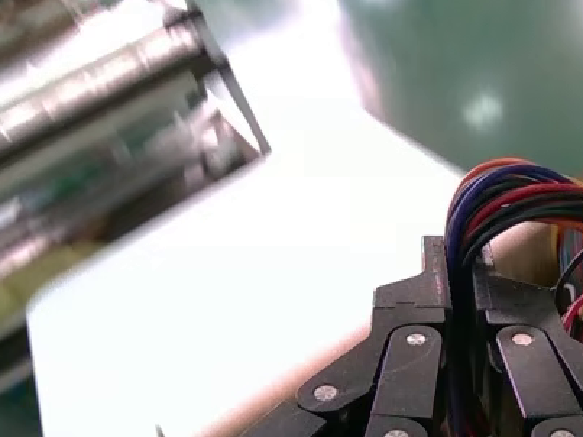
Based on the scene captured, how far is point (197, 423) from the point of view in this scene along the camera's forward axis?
26.10 inches

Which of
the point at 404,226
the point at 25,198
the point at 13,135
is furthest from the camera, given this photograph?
the point at 25,198

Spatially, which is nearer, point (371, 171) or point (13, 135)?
point (371, 171)

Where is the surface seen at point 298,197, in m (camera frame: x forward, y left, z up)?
(0.910, -0.014, 0.029)

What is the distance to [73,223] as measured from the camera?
181.9 cm

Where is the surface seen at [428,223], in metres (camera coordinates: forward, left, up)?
(0.751, -0.167, -0.006)

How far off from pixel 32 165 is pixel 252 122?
0.419 m

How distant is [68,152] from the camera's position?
4.269ft

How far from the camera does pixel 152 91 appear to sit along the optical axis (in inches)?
51.33

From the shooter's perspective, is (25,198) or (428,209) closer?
(428,209)

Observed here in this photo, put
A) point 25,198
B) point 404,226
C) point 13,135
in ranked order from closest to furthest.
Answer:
point 404,226
point 13,135
point 25,198

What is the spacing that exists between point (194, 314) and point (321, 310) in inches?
6.94

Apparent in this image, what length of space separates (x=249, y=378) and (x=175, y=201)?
1.059m

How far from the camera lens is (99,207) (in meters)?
1.828

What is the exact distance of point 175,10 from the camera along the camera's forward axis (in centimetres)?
136.0

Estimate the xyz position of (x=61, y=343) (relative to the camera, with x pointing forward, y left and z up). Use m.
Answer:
(0.868, 0.288, -0.162)

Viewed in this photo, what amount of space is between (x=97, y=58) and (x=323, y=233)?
2.365 ft

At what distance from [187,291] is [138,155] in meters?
1.220

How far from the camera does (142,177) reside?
1869mm

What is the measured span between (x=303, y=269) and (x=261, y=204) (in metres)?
0.180

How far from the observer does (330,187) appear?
2.945 ft

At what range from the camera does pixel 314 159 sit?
972 mm

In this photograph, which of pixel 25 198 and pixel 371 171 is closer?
pixel 371 171
